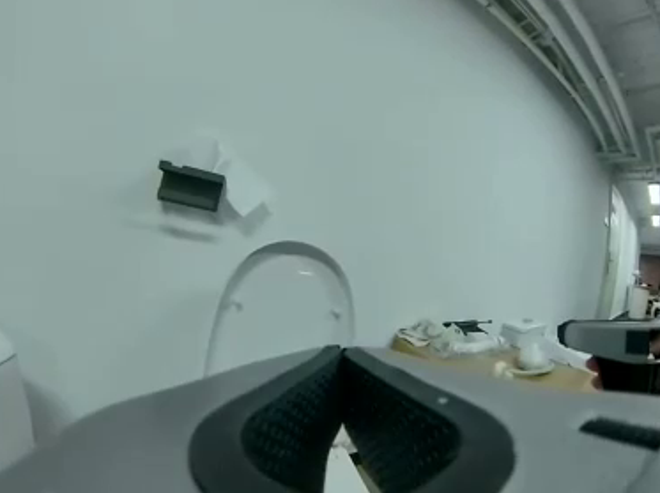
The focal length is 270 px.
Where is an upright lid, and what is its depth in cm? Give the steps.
Pixel: (282, 303)
Opposite edges: (214, 314), (347, 284)
Size in the image = √((347 − 214)² + (314 − 284)²) = 136 px
True size ≈ 35.0 cm
Depth = focal length × true size ÷ size in the image = 270 × 35.0 ÷ 136 = 69.5 cm
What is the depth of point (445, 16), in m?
1.223
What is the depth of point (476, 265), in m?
1.283
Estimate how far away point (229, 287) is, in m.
0.583
